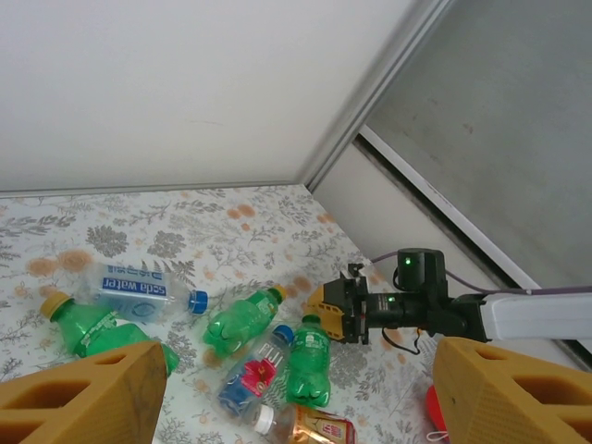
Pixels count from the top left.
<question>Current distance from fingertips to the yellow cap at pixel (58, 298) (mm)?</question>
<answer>410 mm</answer>
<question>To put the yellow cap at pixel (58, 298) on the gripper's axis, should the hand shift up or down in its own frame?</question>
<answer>down</answer>
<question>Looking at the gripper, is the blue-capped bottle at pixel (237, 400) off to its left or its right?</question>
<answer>left</answer>
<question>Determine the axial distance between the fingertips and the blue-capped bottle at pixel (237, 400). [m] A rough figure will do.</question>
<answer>0.22 m</answer>
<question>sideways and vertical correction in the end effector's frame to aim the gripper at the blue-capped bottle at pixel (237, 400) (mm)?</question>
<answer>68 mm left, 294 mm down</answer>
